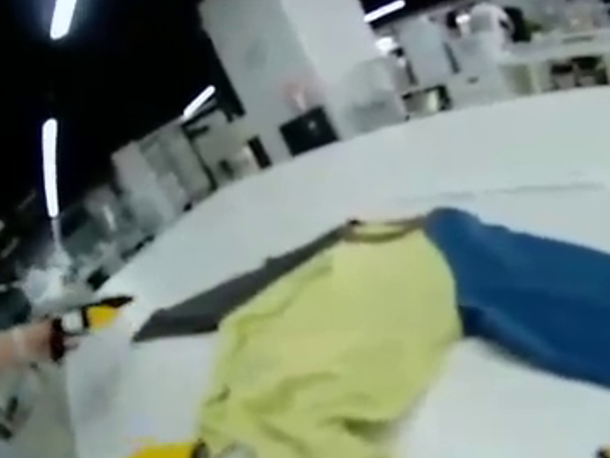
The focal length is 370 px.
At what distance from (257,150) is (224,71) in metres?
0.870

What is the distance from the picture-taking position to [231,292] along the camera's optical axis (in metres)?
0.555

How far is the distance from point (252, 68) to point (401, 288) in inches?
124.97

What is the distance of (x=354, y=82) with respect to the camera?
289.7cm

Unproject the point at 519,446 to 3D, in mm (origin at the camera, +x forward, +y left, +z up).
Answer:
(142, -109, -115)

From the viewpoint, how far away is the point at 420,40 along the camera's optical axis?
215.7cm

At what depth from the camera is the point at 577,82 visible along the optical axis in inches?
131.55

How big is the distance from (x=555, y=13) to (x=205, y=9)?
4.963m

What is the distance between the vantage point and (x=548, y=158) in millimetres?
422

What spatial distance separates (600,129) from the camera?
433 mm

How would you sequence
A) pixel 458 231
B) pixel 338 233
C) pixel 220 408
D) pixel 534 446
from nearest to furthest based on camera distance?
pixel 534 446, pixel 220 408, pixel 458 231, pixel 338 233

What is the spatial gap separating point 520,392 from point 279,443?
0.154 meters

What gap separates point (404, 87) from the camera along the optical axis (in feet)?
8.192

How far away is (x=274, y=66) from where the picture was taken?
9.525 feet

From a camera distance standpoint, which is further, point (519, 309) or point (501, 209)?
point (501, 209)

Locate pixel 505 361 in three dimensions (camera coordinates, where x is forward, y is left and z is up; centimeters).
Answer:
(19.8, -12.8, -8.6)

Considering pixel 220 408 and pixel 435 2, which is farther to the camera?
pixel 435 2

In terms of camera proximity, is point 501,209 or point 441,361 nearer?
point 441,361

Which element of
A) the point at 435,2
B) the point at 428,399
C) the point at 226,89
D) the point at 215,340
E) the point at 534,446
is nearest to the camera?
the point at 534,446

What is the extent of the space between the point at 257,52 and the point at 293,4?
21.24 inches

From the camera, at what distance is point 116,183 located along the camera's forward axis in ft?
17.471

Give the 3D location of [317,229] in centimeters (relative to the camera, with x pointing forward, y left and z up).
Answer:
(59.5, -2.1, -0.2)

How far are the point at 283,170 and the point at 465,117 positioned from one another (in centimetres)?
72.2
